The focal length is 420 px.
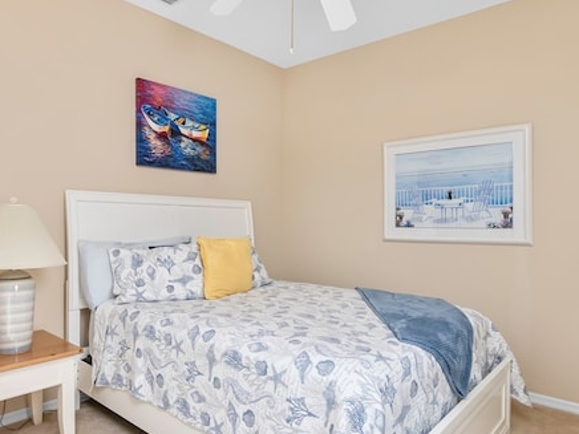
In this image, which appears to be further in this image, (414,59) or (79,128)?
(414,59)

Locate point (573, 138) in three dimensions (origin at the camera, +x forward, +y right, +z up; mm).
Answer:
(2756, 1772, 490)

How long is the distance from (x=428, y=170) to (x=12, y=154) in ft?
9.24

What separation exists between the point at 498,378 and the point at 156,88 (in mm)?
2848

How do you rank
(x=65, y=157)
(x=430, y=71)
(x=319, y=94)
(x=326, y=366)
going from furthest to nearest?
(x=319, y=94), (x=430, y=71), (x=65, y=157), (x=326, y=366)

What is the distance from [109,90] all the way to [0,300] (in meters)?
1.54

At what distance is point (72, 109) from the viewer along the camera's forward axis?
2.66m

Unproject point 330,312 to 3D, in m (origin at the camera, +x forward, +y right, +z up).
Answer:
(2.25, 0.21, -0.50)

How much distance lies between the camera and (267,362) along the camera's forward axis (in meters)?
1.60

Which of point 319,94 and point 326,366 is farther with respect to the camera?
point 319,94

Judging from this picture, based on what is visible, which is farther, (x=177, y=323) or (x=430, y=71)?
(x=430, y=71)

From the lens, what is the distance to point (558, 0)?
2.81m

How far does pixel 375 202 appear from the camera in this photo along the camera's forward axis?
142 inches

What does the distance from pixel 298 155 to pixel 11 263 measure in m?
2.76

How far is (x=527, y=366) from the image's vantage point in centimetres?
291

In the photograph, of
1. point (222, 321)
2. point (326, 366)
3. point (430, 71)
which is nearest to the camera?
point (326, 366)

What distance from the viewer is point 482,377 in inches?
84.1

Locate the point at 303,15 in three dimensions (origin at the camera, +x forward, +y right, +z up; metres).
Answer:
(3.20, 0.10, 1.51)

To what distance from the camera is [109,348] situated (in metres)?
2.30

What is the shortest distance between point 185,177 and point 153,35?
1.07 metres

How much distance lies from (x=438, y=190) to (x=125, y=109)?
2.36 m

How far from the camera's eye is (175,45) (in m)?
3.25

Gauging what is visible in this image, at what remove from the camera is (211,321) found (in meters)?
1.99
